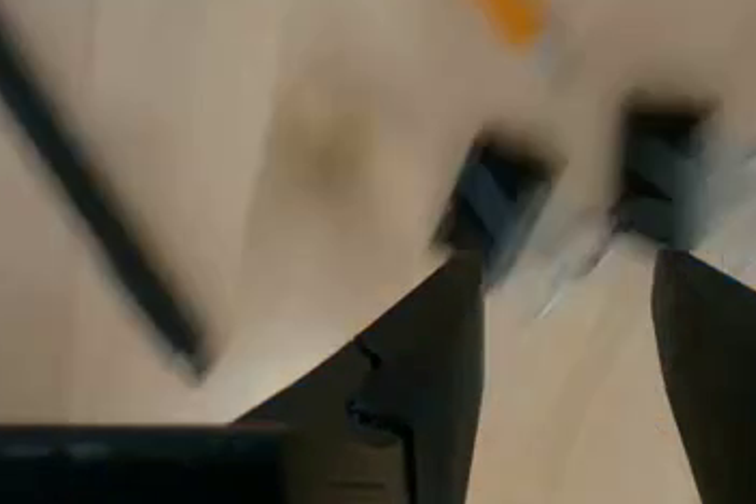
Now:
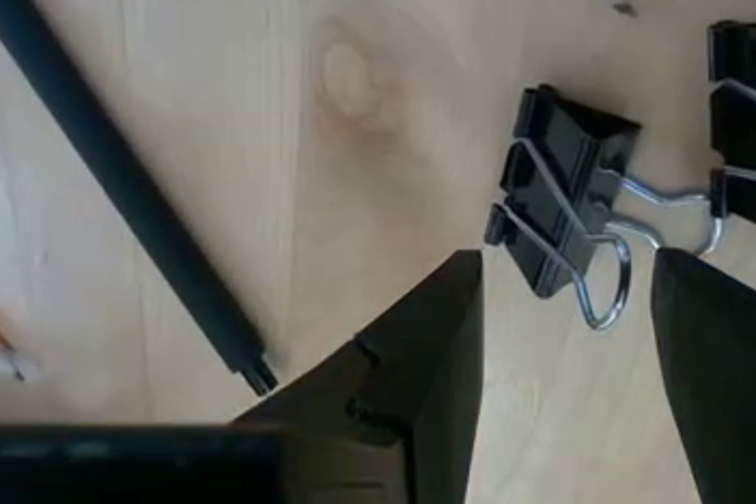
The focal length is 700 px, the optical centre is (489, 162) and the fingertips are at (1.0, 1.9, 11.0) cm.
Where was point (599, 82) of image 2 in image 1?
[532, 128]
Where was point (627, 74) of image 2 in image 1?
[554, 123]
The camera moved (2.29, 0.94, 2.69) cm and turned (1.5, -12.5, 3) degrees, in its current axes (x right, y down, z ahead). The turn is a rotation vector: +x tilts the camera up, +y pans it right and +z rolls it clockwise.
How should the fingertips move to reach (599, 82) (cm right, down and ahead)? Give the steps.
Match in image 1: (532, 128)
Lens distortion: small
With the camera's turn undone = (532, 128) rotated by (-1.5, 12.5, -3) degrees = (688, 139)
Parallax in x = 688 − 599 = 89 px
Pixels from centre = 688 − 489 = 199 px
Depth = (focal length × move right − pixels from centre × move ahead) / parallax = (700 × 2.29 − 199 × 2.69) / 89 = (1603 − 535.31) / 89 = 1067.69 / 89 = 12.0 cm
Right of the camera = (x − centre x) × depth / focal length = (599 − 489) × 12.0 / 700 = 1.9 cm
Down from the camera = (y − centre y) × depth / focal length = (82 − 162) × 12.0 / 700 = -1.4 cm
Offset = (right, down, depth) − fingertips = (1.9, -1.4, 12.0) − (1.0, 1.9, 11.0) = (0.9, -3.3, 1.0) cm
Between the fingers? no
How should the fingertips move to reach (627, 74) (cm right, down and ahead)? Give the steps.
Match in image 1: (554, 123)
Lens distortion: small
With the camera's turn undone = (554, 123) rotated by (-1.5, 12.5, -3) degrees = (712, 132)
Parallax in x = 712 − 627 = 85 px
Pixels from centre = 712 − 489 = 223 px
Depth = (focal length × move right − pixels from centre × move ahead) / parallax = (700 × 2.29 − 223 × 2.69) / 85 = (1603 − 599.87) / 85 = 1003.13 / 85 = 11.8 cm
Right of the camera = (x − centre x) × depth / focal length = (627 − 489) × 11.8 / 700 = 2.3 cm
Down from the camera = (y − centre y) × depth / focal length = (74 − 162) × 11.8 / 700 = -1.5 cm
Offset = (right, down, depth) − fingertips = (2.3, -1.5, 11.8) − (1.0, 1.9, 11.0) = (1.3, -3.4, 0.8) cm
Between the fingers? no
